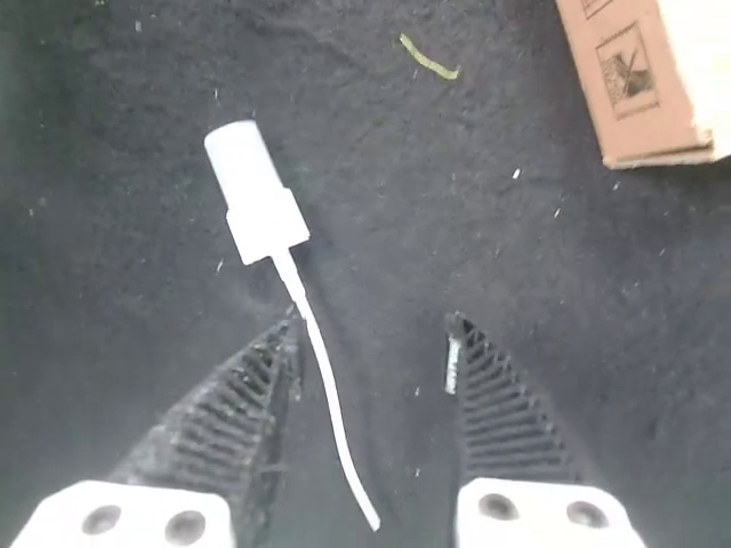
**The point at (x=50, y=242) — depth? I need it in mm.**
I'd estimate 183mm.

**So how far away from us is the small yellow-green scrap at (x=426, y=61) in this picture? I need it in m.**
Depth: 0.176m.

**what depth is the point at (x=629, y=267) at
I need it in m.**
Looks like 0.186m.

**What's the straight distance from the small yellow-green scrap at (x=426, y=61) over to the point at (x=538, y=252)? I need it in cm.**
Estimated: 7.7cm.

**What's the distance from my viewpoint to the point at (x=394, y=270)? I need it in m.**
0.185m, roughly.

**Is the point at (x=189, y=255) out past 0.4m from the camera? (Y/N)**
N.

